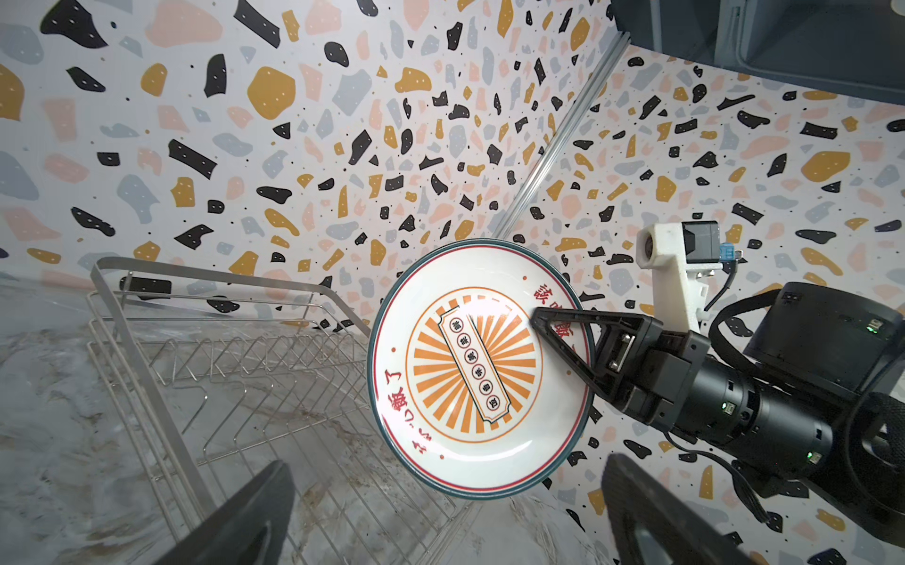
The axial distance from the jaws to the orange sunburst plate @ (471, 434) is 4 in.
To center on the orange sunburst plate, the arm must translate right.
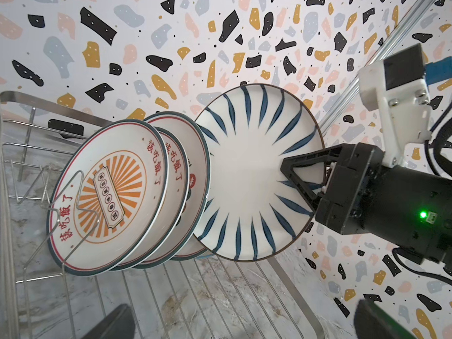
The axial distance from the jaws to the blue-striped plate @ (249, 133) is 9 in.
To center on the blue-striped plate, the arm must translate right.
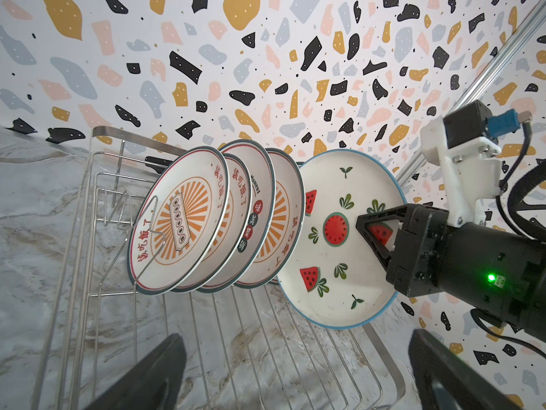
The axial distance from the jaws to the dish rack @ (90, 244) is 7 in.
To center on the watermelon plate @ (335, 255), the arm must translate right.
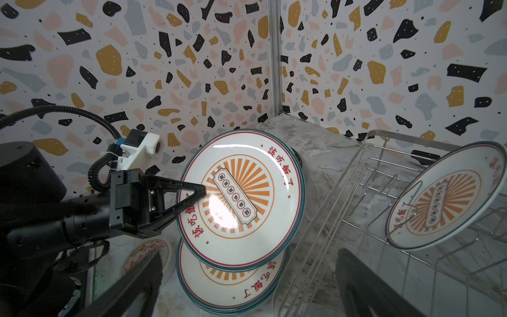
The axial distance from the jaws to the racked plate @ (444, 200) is 5 in.
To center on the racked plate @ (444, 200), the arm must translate right.
